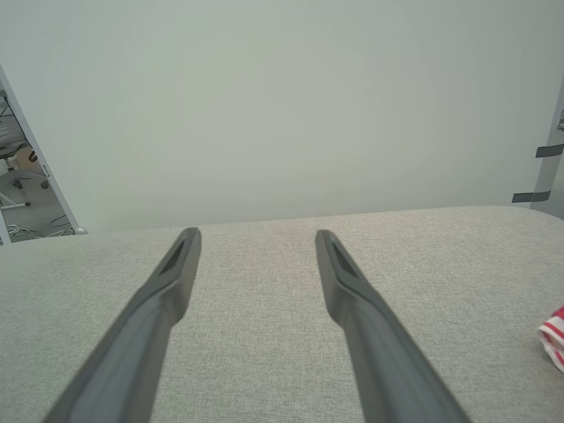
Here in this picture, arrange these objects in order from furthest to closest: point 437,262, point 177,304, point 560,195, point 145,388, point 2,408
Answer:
1. point 560,195
2. point 437,262
3. point 2,408
4. point 177,304
5. point 145,388

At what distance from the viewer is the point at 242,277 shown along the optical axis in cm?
34.5

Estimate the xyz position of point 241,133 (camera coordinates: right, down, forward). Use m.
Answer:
(-0.092, -0.175, 0.641)

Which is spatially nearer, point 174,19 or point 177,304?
point 177,304

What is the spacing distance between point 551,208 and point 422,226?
1.341 feet

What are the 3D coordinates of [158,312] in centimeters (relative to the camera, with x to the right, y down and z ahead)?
(-3.2, 2.6, 7.2)

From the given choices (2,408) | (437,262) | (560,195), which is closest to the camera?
(2,408)

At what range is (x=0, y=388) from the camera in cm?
23.5

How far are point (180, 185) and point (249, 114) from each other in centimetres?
26.5

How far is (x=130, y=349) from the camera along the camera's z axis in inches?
2.39

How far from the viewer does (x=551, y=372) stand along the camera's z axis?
22.2 cm

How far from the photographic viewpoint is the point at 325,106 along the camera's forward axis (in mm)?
593

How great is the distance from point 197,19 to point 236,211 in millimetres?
428

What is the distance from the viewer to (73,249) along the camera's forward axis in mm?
469

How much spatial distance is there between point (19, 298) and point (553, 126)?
92.3 centimetres

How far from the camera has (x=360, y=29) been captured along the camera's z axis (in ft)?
1.71

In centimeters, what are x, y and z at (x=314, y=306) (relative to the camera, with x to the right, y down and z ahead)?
(3.2, 9.6, 29.4)

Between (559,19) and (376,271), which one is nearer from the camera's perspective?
(376,271)

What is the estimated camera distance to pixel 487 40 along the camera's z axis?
20.03 inches

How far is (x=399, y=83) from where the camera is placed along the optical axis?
557mm

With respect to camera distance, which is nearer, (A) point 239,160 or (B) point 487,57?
(B) point 487,57

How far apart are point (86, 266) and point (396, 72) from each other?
2.051 feet

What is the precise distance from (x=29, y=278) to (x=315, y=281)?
1.414 ft
